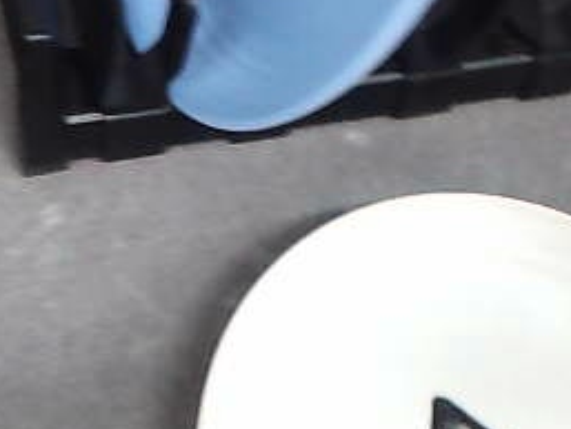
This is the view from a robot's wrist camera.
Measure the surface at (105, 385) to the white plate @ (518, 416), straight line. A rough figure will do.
143 millimeters

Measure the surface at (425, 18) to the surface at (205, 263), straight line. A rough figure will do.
130 millimeters

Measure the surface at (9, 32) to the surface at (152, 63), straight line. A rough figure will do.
65 millimeters

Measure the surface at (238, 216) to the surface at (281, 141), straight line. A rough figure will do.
39 millimeters

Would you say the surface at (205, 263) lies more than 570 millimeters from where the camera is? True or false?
False.

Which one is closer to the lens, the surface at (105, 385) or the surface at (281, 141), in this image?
The surface at (105, 385) is nearer the lens.

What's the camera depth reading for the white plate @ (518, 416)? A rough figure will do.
Roughly 359 millimeters from the viewpoint.

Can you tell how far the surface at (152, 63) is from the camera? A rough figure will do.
The camera is 351 millimeters from the surface at (152, 63).

